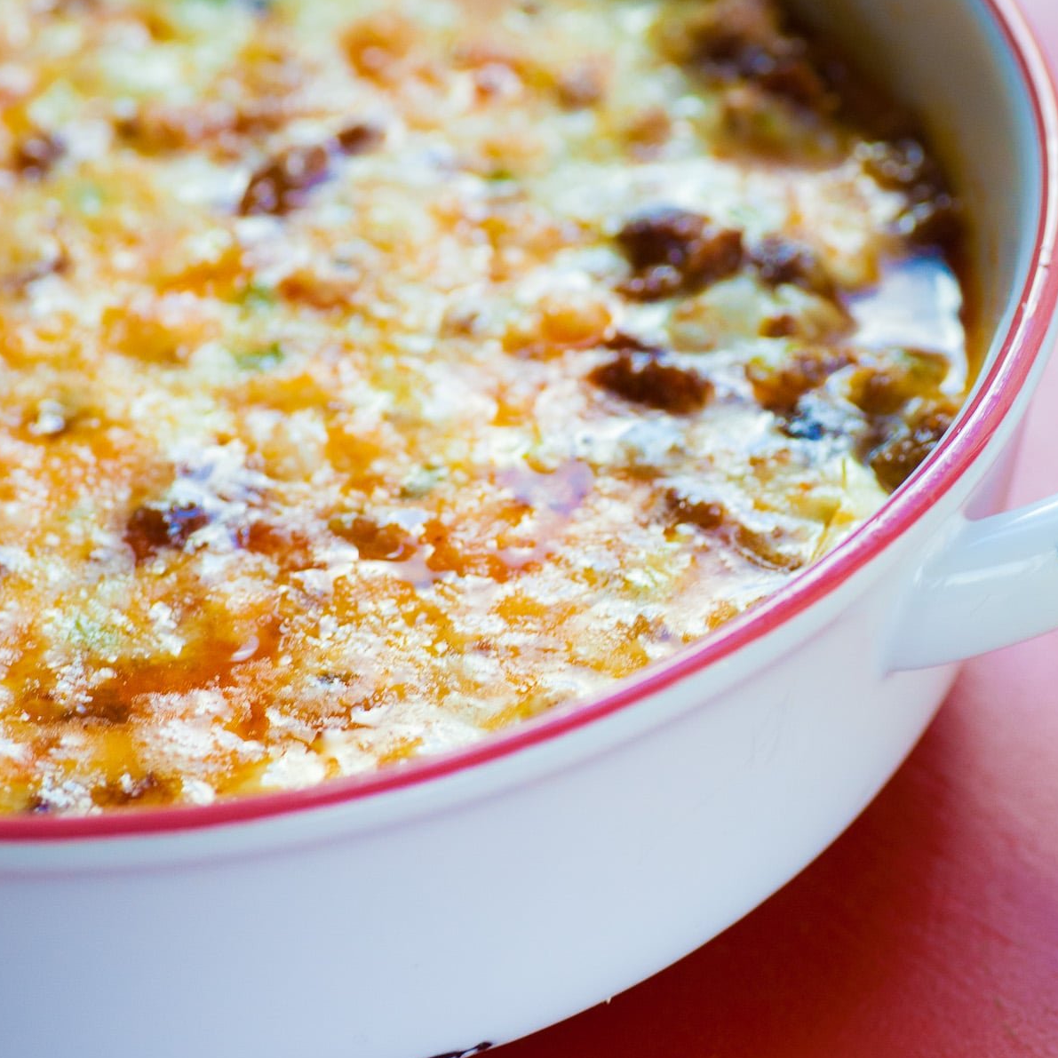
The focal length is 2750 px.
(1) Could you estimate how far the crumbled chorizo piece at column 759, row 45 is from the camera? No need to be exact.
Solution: 0.35 metres
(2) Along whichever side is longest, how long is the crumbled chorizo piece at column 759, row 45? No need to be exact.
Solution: 0.02 metres
